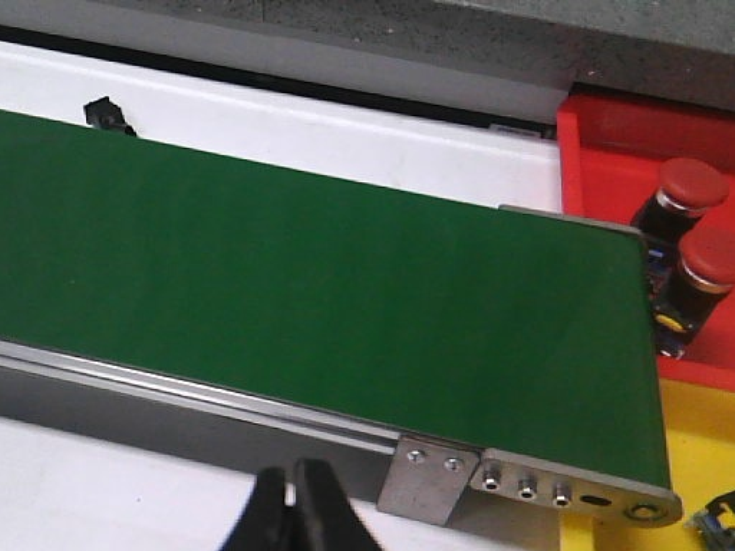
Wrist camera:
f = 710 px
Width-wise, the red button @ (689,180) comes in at 4cm.
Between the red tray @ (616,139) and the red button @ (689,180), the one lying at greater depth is the red tray.
